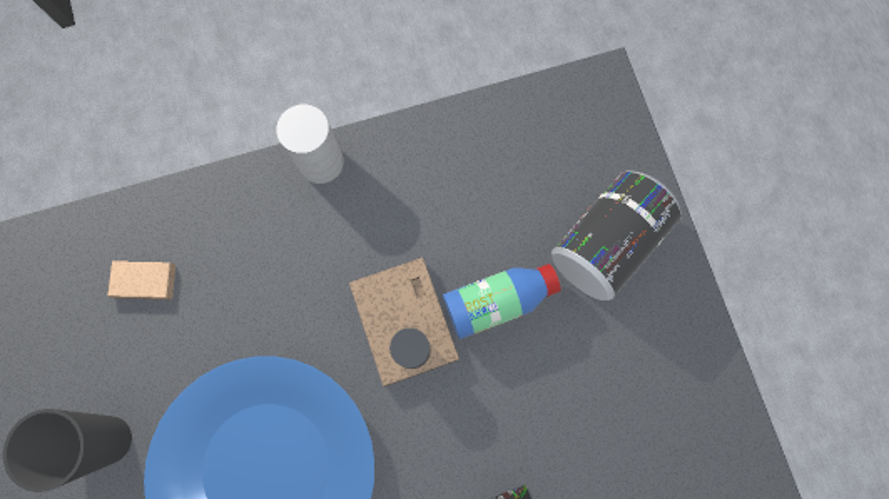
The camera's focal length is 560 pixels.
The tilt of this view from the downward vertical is 14 degrees.
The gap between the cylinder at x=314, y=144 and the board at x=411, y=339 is 11.6 cm.
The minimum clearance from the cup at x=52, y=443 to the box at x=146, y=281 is 11.6 cm.
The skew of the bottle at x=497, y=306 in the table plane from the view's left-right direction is 21 degrees.
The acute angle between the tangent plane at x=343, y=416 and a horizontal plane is 25 degrees.
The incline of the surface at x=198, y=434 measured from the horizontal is 21 degrees.
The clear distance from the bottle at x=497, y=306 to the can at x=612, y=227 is 0.6 cm.
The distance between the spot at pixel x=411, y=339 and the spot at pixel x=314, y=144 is 20.2 cm.
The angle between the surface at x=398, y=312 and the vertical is 90 degrees.
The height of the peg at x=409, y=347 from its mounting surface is 3.6 cm.
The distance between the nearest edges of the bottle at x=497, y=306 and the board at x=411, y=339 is 0.6 cm.
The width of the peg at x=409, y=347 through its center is 3.7 cm.
